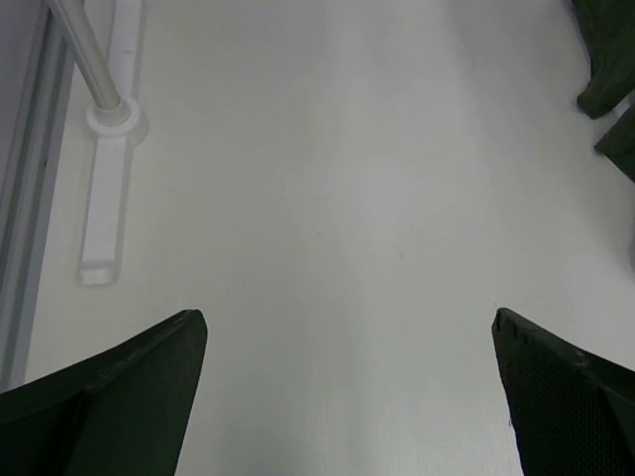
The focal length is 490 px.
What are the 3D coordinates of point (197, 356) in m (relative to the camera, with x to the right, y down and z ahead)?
(-0.035, 0.034, 0.143)

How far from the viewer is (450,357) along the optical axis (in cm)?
45.8

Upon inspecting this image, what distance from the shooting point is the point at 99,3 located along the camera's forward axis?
62.5 centimetres

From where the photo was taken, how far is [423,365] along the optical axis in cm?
45.4

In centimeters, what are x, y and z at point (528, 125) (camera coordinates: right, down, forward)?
(24.9, -13.3, 57.4)

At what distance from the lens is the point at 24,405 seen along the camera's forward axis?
0.079 metres

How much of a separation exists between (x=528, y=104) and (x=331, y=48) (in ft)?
0.813

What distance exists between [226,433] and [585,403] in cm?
38.8

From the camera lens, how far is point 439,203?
0.526 m

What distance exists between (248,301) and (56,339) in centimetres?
17.6

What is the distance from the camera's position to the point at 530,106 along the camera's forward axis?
23.03 inches

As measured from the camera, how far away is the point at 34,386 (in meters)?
0.091

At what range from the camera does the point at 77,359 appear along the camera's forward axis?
1.471 ft

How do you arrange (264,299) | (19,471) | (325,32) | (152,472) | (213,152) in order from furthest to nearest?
(325,32) > (213,152) > (264,299) > (152,472) > (19,471)

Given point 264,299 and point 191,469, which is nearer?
point 191,469

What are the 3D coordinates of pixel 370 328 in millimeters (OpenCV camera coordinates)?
(51, 87, 467)

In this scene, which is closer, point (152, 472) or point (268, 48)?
point (152, 472)

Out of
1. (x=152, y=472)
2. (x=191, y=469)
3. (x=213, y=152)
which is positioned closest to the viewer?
(x=152, y=472)

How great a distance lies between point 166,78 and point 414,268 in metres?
0.357

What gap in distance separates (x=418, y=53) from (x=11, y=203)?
1.626 ft

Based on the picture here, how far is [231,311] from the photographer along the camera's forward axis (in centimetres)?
47.1

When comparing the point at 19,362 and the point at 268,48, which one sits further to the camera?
the point at 268,48

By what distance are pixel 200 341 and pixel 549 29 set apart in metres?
0.671
